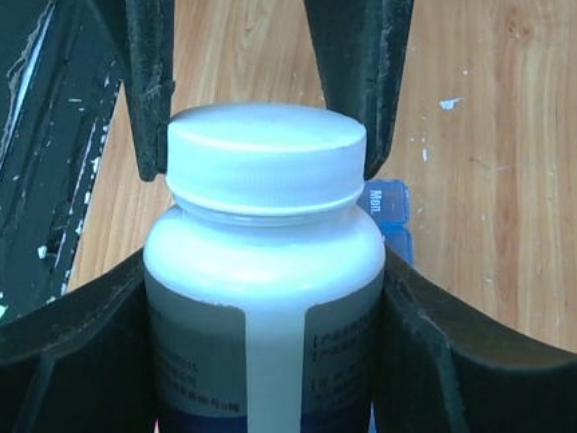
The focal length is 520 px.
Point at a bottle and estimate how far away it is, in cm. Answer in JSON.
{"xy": [264, 263], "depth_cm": 8.9}
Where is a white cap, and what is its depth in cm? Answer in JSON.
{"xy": [267, 160], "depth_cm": 8.6}
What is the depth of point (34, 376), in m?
0.066
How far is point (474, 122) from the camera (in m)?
0.350
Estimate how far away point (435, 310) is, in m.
0.091
